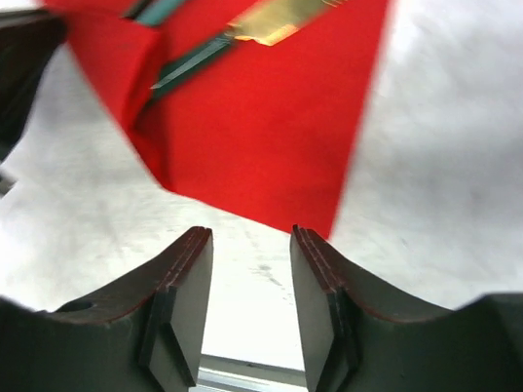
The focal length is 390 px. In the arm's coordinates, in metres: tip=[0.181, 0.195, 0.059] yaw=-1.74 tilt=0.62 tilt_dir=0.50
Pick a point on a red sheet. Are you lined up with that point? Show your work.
Red sheet: pixel (252, 137)
Going straight down, the gripper lands at: (292, 179)
Gap right in the picture: about -0.023 m
Gap up in the picture: about 0.019 m
Picture right, in the arm's axes = (cos(yaw), sin(yaw)) = (cos(-1.74), sin(-1.74)) = (-0.168, -0.986)
Picture up, in the arm's axes = (-sin(yaw), cos(yaw)) = (0.986, -0.168)
Move = gap right * picture right + gap up * picture up = -0.023 * (-0.168, -0.986) + 0.019 * (0.986, -0.168) = (0.023, 0.019) m
Goal = tip + move = (0.181, 0.195) + (0.023, 0.019) = (0.204, 0.214) m
Length of the move = sqrt(0.023^2 + 0.019^2) = 0.030 m
Lined up (within 0.02 m)? 0.030 >= 0.02, so no
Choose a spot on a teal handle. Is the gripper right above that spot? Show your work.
Teal handle: pixel (186, 66)
Going straight down, the gripper lands at: (292, 179)
Gap right in the picture: about -0.059 m
Gap up in the picture: about 0.054 m
Picture right, in the arm's axes = (cos(yaw), sin(yaw)) = (cos(-1.74), sin(-1.74)) = (-0.168, -0.986)
Picture up, in the arm's axes = (-sin(yaw), cos(yaw)) = (0.986, -0.168)
Move = gap right * picture right + gap up * picture up = -0.059 * (-0.168, -0.986) + 0.054 * (0.986, -0.168) = (0.063, 0.049) m
Goal = tip + move = (0.181, 0.195) + (0.063, 0.049) = (0.244, 0.244) m
Length of the move = sqrt(0.063^2 + 0.049^2) = 0.080 m
Lined up (within 0.02 m)? 0.080 >= 0.02, so no
